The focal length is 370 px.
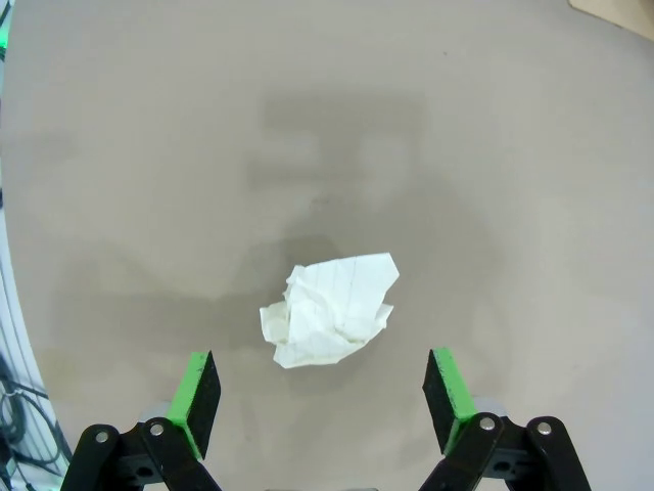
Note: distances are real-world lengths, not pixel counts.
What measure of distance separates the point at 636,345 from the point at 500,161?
18.1 centimetres

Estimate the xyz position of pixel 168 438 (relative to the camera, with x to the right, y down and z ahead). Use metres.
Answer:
(-0.042, 0.048, 0.083)

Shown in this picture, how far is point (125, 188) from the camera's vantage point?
0.574 ft

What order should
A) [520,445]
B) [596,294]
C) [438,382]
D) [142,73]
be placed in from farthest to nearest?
[596,294], [142,73], [438,382], [520,445]

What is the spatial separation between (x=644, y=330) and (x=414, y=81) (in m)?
0.239

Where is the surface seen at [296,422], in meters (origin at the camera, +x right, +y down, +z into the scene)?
(-0.018, 0.099, 0.204)

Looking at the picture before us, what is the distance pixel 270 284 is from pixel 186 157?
0.078 m

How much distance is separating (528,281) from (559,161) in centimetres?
7.0

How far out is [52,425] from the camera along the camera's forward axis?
14.56 inches

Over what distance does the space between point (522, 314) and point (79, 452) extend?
21.4 centimetres

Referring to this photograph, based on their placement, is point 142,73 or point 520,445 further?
point 142,73

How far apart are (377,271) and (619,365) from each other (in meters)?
0.210

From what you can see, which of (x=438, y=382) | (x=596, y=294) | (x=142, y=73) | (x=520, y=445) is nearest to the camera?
(x=520, y=445)

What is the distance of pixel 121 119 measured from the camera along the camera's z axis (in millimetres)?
167

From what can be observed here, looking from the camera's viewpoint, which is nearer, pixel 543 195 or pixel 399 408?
pixel 543 195

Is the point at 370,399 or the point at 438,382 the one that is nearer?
the point at 438,382

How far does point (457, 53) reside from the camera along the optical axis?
16.2 centimetres

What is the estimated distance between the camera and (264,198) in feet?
0.581

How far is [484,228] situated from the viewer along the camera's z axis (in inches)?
7.11

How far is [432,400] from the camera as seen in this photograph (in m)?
0.120

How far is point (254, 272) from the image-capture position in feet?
0.606

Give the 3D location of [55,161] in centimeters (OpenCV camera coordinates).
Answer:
(-15.9, -5.5, 17.1)

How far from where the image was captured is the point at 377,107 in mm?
168
